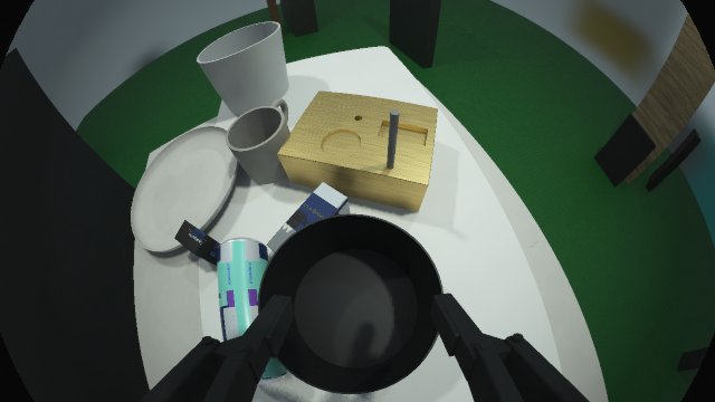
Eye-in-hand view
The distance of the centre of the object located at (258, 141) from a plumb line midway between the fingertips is 8.9 inches.
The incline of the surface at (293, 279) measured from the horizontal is 85 degrees.
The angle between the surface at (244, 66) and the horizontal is 84 degrees.
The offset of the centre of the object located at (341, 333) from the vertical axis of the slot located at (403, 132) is 7.0 inches.
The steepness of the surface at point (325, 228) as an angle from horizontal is 89 degrees.
